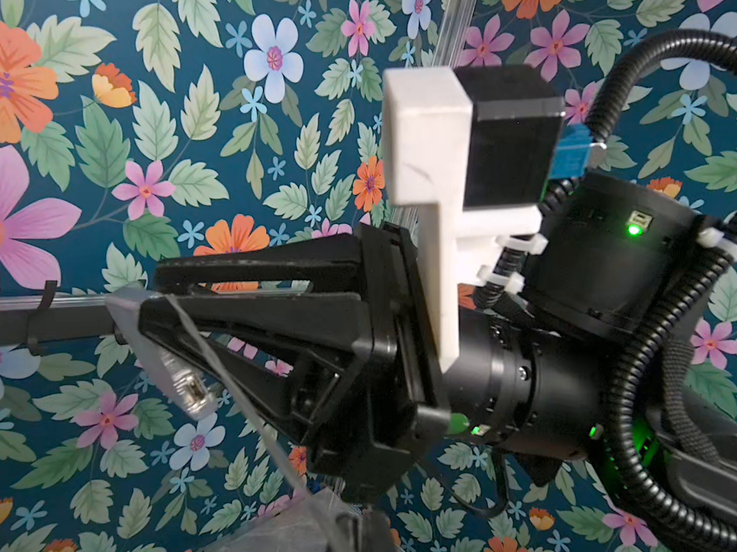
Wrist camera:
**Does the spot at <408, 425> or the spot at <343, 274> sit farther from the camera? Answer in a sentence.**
In terms of distance to the camera, between the spot at <408, 425> and the spot at <343, 274> the larger belongs to the spot at <343, 274>.

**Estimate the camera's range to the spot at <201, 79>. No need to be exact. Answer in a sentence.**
The z-distance from the camera to the spot at <201, 79> is 470 mm.

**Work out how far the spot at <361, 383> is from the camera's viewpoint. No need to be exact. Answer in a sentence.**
From the lens, the spot at <361, 383> is about 158 mm away.

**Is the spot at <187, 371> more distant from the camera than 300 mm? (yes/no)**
no

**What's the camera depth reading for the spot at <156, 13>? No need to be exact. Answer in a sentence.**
From the lens, the spot at <156, 13> is about 421 mm away.

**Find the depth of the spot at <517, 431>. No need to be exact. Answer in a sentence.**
The spot at <517, 431> is at a depth of 189 mm.

